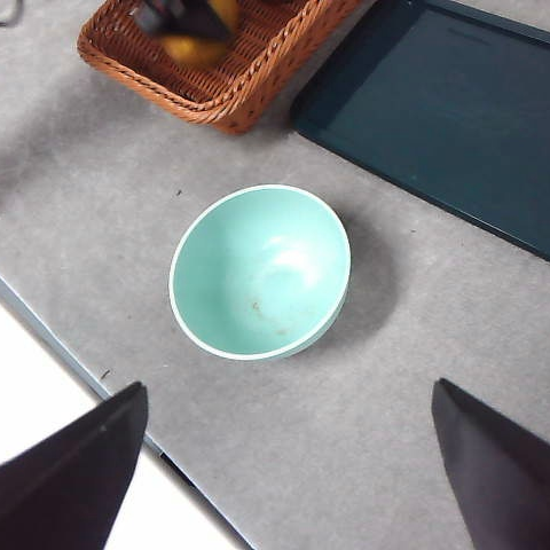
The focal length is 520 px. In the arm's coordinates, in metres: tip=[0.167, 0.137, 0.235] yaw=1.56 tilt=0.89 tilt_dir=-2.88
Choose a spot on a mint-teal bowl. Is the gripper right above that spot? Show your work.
Mint-teal bowl: at (259, 277)
Spot straight below the gripper: (398, 483)
Error right in the image ≈ -0.088 m
Error up in the image ≈ 0.141 m
Image right, in the arm's axes = (cos(yaw), sin(yaw)) = (cos(1.56), sin(1.56)) = (0.011, 1.000)
Image up, in the arm's axes = (-sin(yaw), cos(yaw)) = (-1.000, 0.011)
Move = error right × image right + error up × image up = -0.088 × (0.011, 1.000) + 0.141 × (-1.000, 0.011) = (-0.142, -0.086) m
Target = tip + move = (0.167, 0.137) + (-0.142, -0.086) = (0.025, 0.051) m
Distance to move = √((-0.142)² + (-0.086)²) = 0.166 m
Lined up (within 0.02 m)? 0.166 ≥ 0.02, so no
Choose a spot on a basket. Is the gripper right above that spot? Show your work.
Basket: at (226, 96)
Spot straight below the gripper: (398, 483)
Error right in the image ≈ -0.096 m
Error up in the image ≈ 0.261 m
Image right, in the arm's axes = (cos(yaw), sin(yaw)) = (cos(1.56), sin(1.56)) = (0.011, 1.000)
Image up, in the arm's axes = (-sin(yaw), cos(yaw)) = (-1.000, 0.011)
Move = error right × image right + error up × image up = -0.096 × (0.011, 1.000) + 0.261 × (-1.000, 0.011) = (-0.262, -0.093) m
Target = tip + move = (0.167, 0.137) + (-0.262, -0.093) = (-0.095, 0.044) m
Distance to move = √((-0.262)² + (-0.093)²) = 0.278 m
Lined up (within 0.02 m)? 0.278 ≥ 0.02, so no
